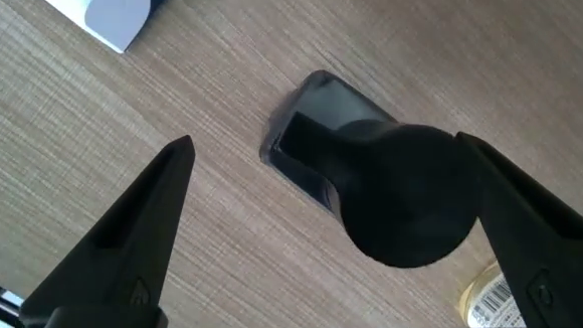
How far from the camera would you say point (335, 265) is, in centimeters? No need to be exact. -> About 20 centimeters.
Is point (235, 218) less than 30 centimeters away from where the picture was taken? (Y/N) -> Y.
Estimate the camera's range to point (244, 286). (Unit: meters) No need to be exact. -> About 0.19 meters.
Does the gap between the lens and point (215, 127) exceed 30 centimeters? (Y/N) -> N.
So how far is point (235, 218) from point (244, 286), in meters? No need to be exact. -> About 0.04 meters.
